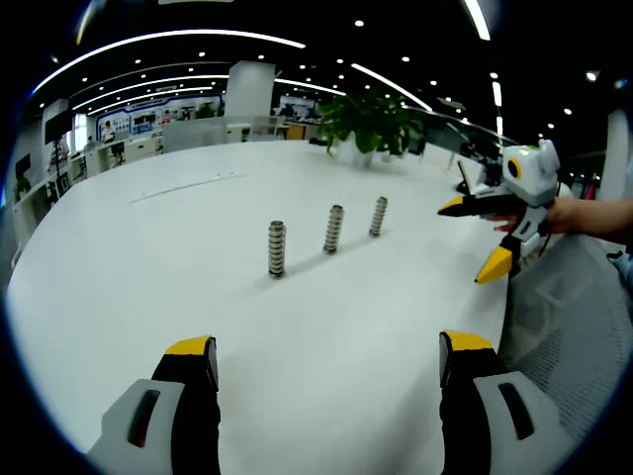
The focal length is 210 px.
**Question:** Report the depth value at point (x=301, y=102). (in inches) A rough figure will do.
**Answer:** 225 in

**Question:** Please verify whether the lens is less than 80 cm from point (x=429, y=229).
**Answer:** Yes

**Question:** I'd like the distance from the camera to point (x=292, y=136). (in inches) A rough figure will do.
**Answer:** 162 in

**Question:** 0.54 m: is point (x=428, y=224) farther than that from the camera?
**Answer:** No

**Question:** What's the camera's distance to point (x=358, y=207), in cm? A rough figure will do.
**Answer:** 39 cm

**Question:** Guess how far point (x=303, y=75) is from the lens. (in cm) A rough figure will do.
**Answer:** 506 cm

